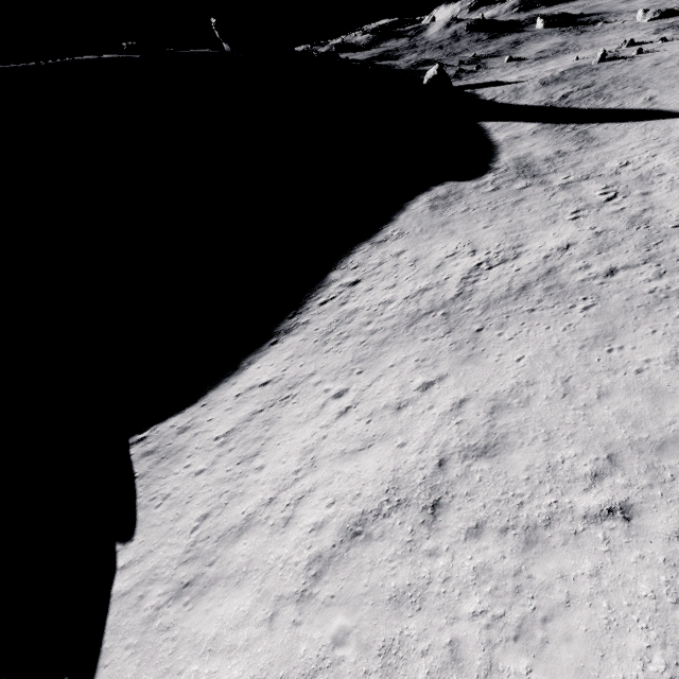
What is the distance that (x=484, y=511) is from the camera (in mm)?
8594

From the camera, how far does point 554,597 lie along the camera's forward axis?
689 cm

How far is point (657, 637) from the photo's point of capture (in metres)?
6.01

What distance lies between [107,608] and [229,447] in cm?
548

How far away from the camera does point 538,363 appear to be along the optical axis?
11.7 m

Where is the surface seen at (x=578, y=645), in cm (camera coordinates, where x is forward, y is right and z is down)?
(624, 440, 562)

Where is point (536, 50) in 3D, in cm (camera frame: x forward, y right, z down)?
(7750, 4493, -6600)

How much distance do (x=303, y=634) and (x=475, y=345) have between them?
10.7 metres

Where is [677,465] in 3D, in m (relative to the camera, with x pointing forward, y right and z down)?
(8.03, 7.99, 2.97)

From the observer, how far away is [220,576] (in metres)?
9.43

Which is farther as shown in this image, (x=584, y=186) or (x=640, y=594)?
(x=584, y=186)

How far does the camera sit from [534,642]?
21.2 feet

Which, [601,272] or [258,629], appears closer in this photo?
[258,629]

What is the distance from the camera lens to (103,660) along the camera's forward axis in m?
8.40

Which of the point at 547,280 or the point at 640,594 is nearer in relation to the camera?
the point at 640,594

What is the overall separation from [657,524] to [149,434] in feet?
55.6

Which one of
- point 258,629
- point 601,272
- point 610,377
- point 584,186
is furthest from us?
point 584,186

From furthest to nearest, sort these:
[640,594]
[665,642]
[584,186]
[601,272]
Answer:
[584,186] > [601,272] > [640,594] > [665,642]

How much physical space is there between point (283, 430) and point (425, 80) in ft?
217

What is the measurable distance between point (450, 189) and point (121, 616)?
103ft

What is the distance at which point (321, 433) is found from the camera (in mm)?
12461

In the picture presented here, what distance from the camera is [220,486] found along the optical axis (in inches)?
468

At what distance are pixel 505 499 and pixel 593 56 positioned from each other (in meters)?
77.7
